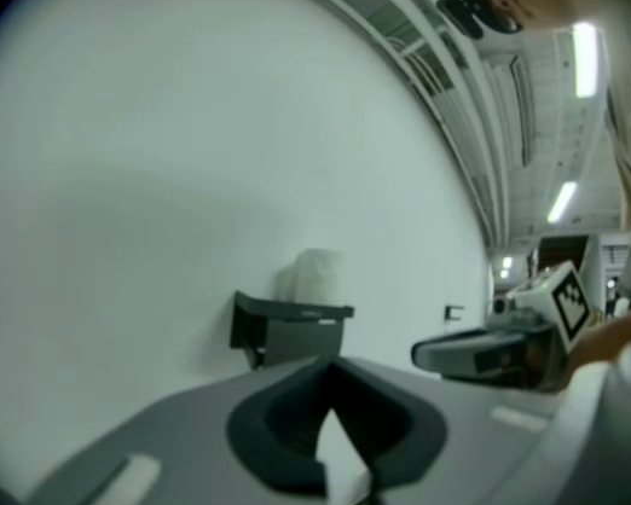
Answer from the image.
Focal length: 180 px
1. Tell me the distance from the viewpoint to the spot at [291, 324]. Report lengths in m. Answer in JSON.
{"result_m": 0.225}
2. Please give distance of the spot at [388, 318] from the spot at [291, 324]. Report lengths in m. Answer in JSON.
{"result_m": 0.414}
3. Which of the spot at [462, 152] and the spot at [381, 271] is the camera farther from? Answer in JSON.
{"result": "spot at [462, 152]"}
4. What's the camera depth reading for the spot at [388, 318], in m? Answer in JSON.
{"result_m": 0.525}
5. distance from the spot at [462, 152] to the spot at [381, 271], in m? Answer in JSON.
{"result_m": 1.932}
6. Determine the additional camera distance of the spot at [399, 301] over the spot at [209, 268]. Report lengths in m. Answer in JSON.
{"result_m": 0.313}
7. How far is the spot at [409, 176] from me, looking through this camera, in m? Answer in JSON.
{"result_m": 0.701}
